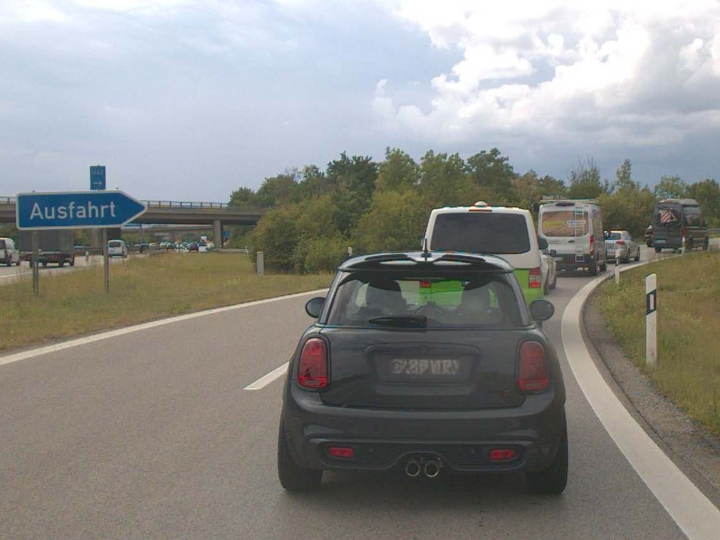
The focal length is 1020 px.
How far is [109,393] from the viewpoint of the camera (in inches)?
403

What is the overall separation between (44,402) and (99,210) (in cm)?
1944

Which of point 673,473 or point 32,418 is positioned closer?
point 673,473

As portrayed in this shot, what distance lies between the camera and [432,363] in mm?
5843

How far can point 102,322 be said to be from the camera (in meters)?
18.4

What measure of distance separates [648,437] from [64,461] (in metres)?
4.30

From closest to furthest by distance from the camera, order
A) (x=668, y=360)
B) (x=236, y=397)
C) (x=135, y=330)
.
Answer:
(x=236, y=397) → (x=668, y=360) → (x=135, y=330)

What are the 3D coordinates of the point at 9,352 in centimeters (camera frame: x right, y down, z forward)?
(-451, 101, 1351)

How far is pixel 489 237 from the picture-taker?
55.7 ft

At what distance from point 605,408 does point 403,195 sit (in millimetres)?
58128

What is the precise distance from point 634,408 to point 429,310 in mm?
2521

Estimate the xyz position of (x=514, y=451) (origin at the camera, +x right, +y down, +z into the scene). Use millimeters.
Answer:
(867, 969, 5683)

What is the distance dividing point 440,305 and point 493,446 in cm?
226

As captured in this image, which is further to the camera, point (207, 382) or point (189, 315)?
point (189, 315)

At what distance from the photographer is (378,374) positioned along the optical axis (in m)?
5.77

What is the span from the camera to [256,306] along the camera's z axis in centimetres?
2190

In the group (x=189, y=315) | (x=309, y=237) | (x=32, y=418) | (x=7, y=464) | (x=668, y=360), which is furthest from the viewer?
(x=309, y=237)

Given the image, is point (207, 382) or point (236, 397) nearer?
point (236, 397)

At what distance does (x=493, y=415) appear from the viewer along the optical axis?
5.64 m

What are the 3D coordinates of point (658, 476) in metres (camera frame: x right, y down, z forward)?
(1.99, 1.32, 6.72)

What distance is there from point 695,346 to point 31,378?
8503 millimetres

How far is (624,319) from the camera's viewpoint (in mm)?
17532

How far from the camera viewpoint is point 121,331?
16.3 m
